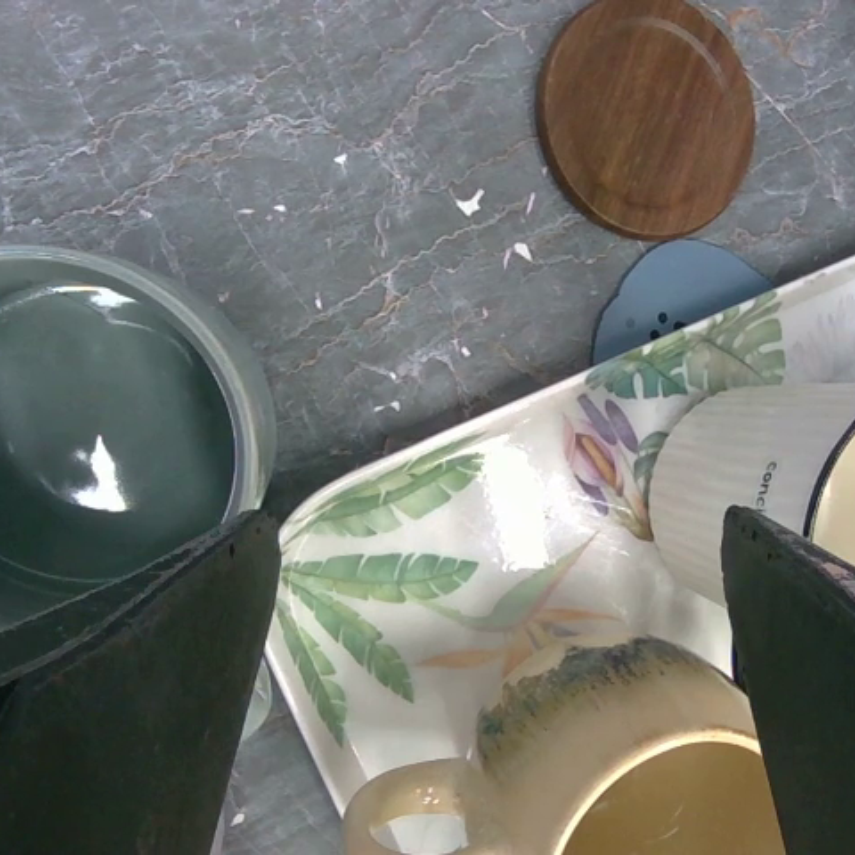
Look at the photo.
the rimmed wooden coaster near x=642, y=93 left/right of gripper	right
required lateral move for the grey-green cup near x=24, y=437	left
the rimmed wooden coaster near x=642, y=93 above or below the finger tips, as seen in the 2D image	above
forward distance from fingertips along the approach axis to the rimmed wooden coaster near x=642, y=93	19 cm
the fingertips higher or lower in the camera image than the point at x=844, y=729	higher
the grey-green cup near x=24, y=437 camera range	23 cm
